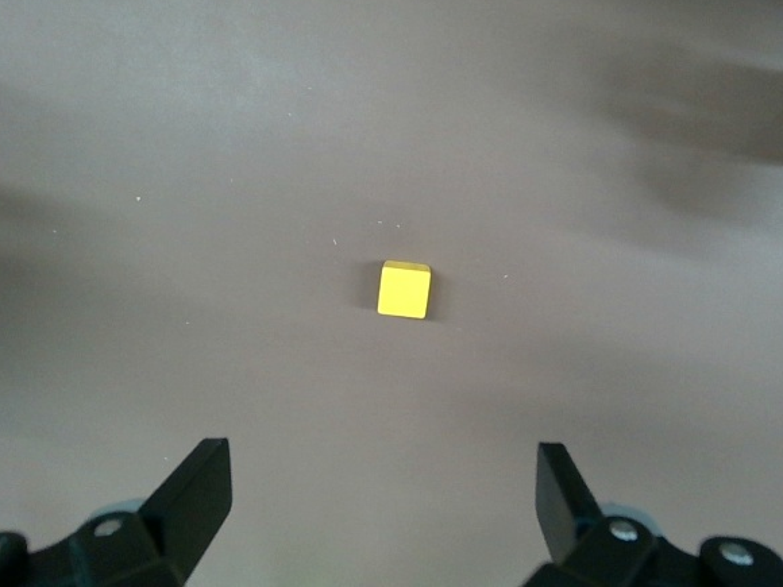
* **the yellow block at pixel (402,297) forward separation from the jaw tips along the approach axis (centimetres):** 37
